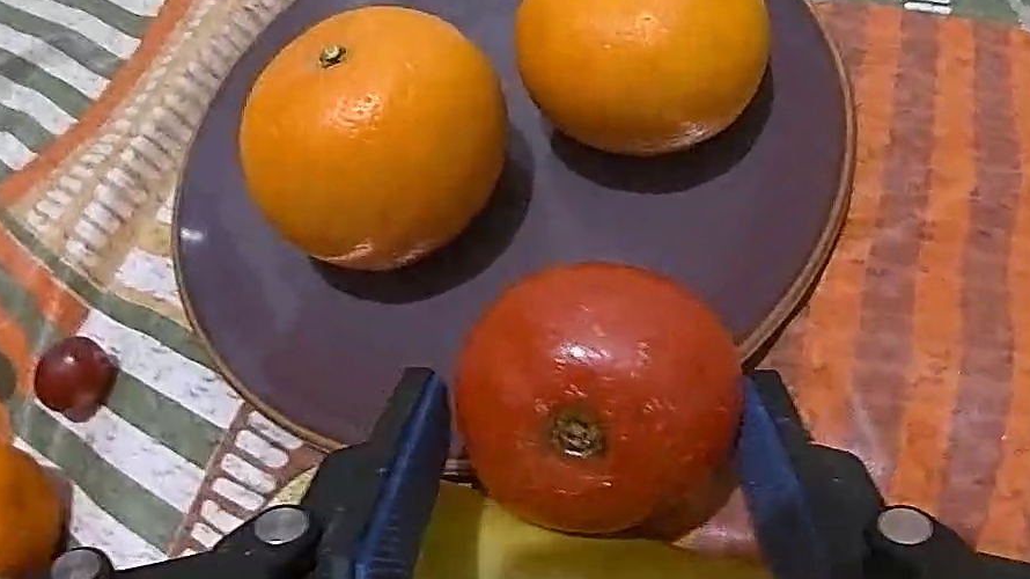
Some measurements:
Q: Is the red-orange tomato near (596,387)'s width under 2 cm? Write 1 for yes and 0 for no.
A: 0
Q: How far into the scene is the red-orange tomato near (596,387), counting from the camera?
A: 9.7 cm.
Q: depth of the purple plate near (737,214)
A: 16.6 cm.
